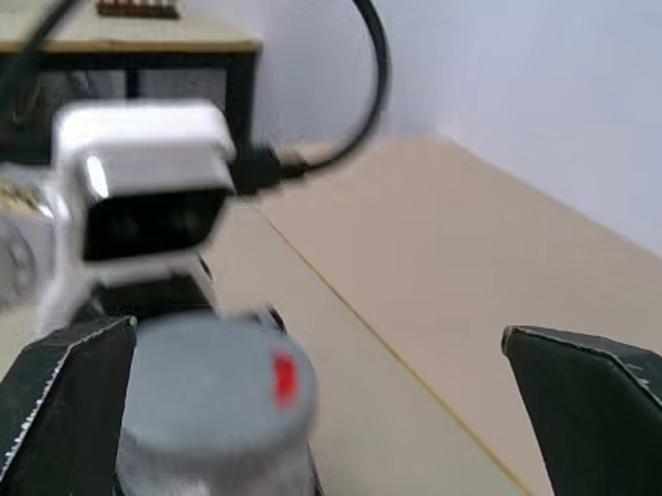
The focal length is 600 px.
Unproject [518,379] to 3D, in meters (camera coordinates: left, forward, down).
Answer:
(-0.031, 0.102, 0.022)

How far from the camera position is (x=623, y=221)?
0.70m

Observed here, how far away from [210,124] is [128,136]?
0.03 meters

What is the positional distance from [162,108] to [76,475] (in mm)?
119

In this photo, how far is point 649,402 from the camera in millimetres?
71

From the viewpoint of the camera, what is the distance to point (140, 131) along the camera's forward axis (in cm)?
15.6

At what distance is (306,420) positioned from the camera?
135 mm

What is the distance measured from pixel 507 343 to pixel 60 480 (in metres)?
0.07

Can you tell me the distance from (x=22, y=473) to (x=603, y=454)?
0.07m

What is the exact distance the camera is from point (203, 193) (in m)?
0.17

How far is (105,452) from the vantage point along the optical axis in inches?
3.20

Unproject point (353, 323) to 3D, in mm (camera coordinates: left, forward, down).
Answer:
(-19, 505, 64)

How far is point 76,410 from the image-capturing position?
0.232ft

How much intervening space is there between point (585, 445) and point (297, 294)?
44.9cm

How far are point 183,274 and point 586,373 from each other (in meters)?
0.14

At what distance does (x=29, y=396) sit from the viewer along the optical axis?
2.51 inches

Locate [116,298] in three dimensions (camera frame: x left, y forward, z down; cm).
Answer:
(6.9, 18.7, 1.6)

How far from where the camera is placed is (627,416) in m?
0.07
